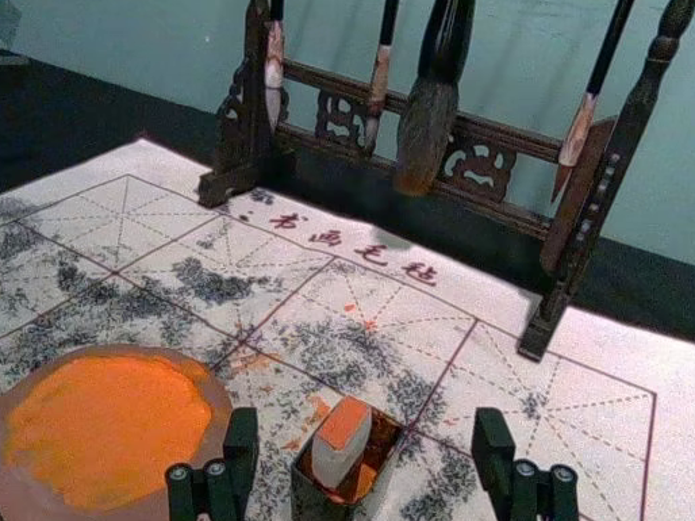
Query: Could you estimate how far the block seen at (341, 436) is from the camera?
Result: 0.154 m.
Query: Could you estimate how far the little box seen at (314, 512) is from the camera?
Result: 0.188 m.
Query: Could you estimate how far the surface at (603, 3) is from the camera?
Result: 0.364 m.
